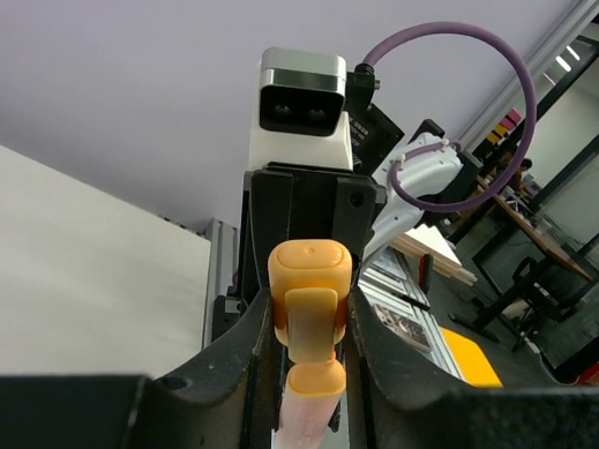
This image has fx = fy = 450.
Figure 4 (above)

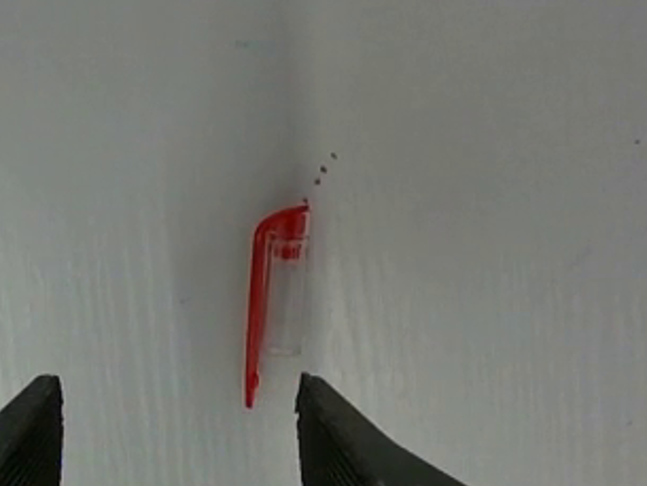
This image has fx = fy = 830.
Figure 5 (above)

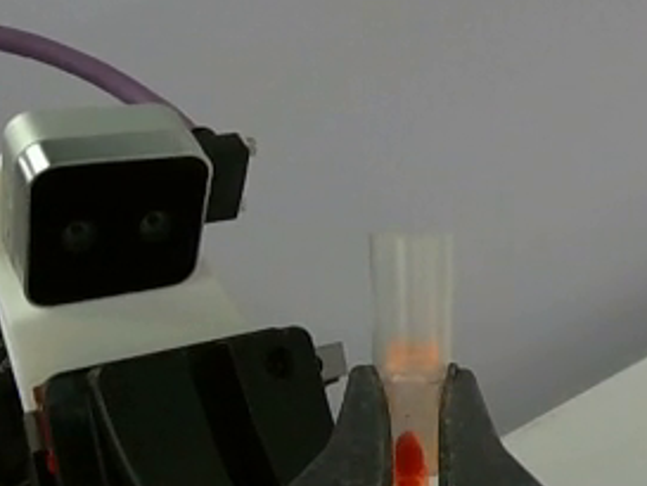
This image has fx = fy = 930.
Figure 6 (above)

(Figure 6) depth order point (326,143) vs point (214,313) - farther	point (326,143)
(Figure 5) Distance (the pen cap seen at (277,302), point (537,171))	7.0 cm
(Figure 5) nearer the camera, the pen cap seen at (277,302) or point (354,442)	point (354,442)
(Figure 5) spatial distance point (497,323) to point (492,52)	6.5 cm
